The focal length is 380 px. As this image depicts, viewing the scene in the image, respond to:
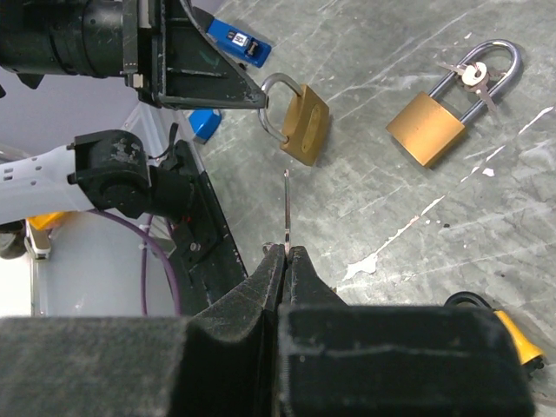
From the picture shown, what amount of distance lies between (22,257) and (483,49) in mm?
1921

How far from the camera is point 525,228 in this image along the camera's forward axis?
0.839 feet

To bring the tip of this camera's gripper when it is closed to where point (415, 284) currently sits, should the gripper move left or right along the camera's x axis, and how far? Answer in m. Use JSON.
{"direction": "right", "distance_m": 0.107}

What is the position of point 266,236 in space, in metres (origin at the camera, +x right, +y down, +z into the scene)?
(-0.013, 0.032, 0.427)

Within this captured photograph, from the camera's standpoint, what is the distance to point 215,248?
477 millimetres

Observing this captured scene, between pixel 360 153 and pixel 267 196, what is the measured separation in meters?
0.127

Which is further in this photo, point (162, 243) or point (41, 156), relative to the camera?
point (162, 243)

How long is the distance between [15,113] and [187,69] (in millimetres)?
521

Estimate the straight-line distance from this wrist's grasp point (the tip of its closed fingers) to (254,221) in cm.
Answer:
29.7

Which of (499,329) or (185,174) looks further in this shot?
(185,174)

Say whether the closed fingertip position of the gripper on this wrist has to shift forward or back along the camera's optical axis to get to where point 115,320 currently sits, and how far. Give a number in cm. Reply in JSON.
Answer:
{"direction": "back", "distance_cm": 11.5}

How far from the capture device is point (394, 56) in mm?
366

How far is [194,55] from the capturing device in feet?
0.998

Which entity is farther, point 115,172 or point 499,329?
point 115,172

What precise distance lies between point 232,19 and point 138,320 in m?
0.630

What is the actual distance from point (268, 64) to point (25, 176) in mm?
309

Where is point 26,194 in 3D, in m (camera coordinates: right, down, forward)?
(-0.264, -0.015, 0.413)

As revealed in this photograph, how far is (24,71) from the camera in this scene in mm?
313

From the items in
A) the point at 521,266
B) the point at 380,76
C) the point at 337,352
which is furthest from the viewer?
the point at 380,76

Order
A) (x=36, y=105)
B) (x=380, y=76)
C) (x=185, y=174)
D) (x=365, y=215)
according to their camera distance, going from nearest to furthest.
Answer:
(x=365, y=215) → (x=380, y=76) → (x=185, y=174) → (x=36, y=105)

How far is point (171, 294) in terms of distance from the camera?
0.516 meters

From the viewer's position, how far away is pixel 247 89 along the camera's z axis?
0.311 meters

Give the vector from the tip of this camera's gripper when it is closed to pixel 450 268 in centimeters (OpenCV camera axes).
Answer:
(12.9, 2.8, 13.5)

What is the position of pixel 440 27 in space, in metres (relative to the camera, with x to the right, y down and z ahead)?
(0.152, -0.169, 0.338)

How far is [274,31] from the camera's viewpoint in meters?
0.506

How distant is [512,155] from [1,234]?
73.34 inches

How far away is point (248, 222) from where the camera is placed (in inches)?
17.82
